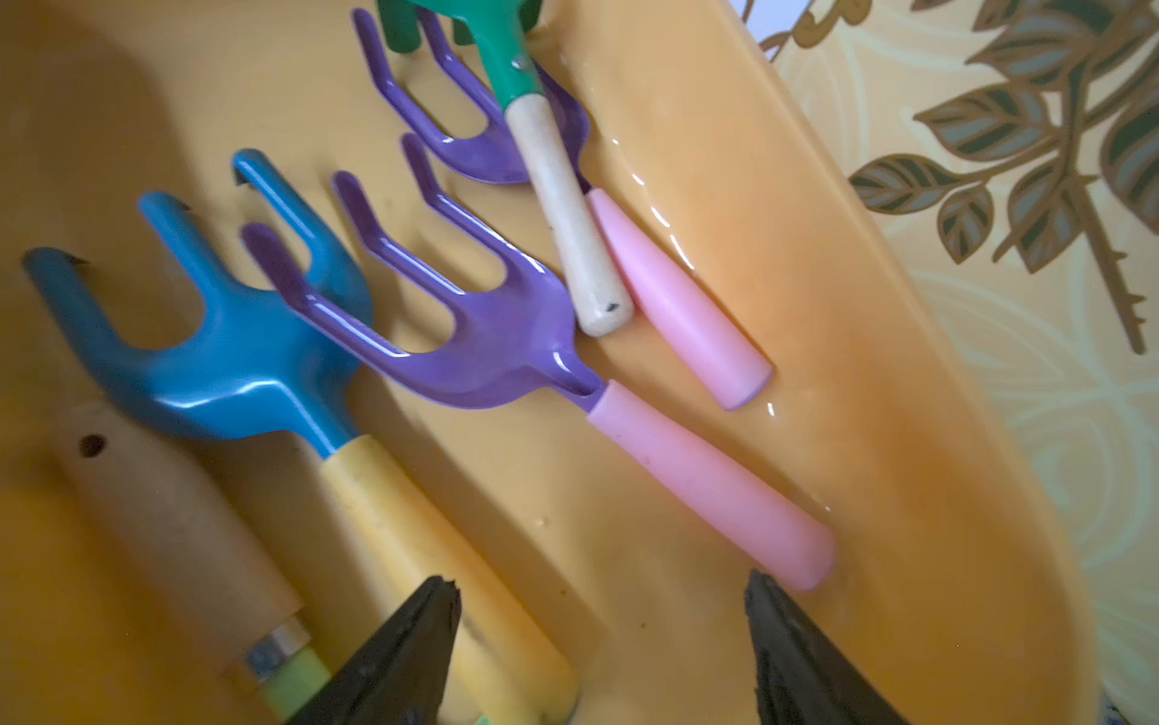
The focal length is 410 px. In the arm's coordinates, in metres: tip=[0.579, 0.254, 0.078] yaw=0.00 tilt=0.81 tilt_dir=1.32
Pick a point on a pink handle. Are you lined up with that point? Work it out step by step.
Pink handle: pixel (710, 481)
Spot straight below the gripper: (552, 564)
Offset right in the image: about 0.054 m
Offset up in the image: about 0.028 m
Image right, in the arm's axes = (cos(yaw), sin(yaw)) = (cos(0.00), sin(0.00)) = (1.000, 0.000)
Image up, in the arm's axes = (-sin(yaw), cos(yaw)) = (0.000, 1.000)
Move = offset right * image right + offset up * image up = 0.054 * (1.000, 0.000) + 0.028 * (0.000, 1.000) = (0.054, 0.028) m
Target = tip + move = (0.579, 0.254) + (0.054, 0.028) = (0.633, 0.282) m
Length of the move = sqrt(0.054^2 + 0.028^2) = 0.061 m
Lined up (within 0.02 m)? 0.061 >= 0.02, so no
